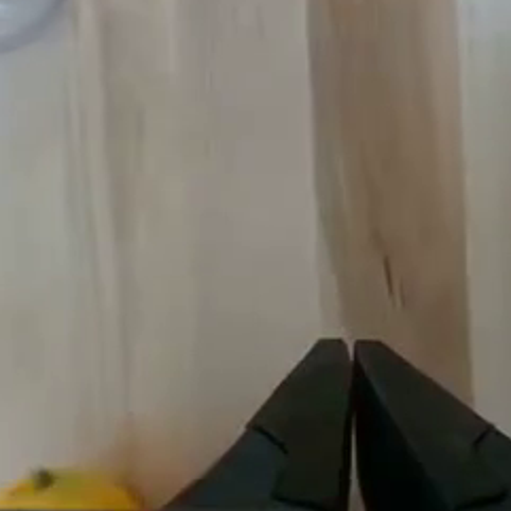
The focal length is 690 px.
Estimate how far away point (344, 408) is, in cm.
8.0
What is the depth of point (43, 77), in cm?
23.5
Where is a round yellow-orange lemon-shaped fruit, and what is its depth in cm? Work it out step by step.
Pixel: (56, 490)
Endpoints: (3, 490), (130, 490)
Apparent size = 130 - 3 = 127 px
Actual size: about 3.6 cm
Distance from the camera = focal length * actual size / apparent size = 690 * 3.6 / 127 = 19.6 cm
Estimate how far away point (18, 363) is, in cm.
24.1
